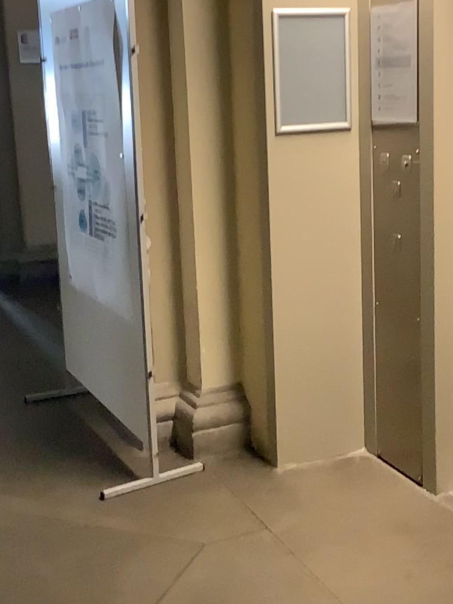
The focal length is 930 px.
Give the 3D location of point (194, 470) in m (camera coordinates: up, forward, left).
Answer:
(-0.67, 3.77, 0.12)

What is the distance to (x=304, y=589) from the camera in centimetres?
286

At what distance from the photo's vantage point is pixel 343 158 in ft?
11.9

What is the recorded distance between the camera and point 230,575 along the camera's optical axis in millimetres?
2964

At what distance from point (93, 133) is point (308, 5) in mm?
1014

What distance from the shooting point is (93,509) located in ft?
11.4

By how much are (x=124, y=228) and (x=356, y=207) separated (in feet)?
3.14

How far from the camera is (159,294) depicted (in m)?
3.96

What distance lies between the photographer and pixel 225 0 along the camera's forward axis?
12.0ft

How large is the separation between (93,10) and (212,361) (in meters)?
1.52

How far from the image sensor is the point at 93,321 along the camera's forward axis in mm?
4118

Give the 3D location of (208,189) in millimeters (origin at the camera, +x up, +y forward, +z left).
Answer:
(465, 3858, 77)

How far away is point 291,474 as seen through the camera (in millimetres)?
3705

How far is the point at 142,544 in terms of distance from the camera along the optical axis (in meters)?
3.19

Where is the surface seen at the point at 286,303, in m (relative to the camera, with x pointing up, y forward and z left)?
(-0.01, 3.62, -0.23)
